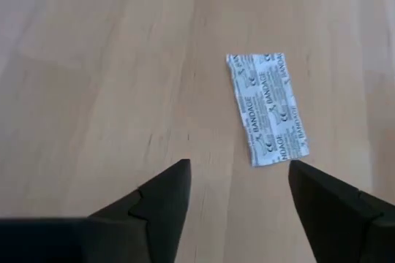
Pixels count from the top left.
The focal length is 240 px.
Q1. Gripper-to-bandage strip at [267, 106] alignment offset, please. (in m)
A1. You'd go 0.027 m right and 0.006 m up.

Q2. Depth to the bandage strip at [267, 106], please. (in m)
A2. Looks like 0.191 m.

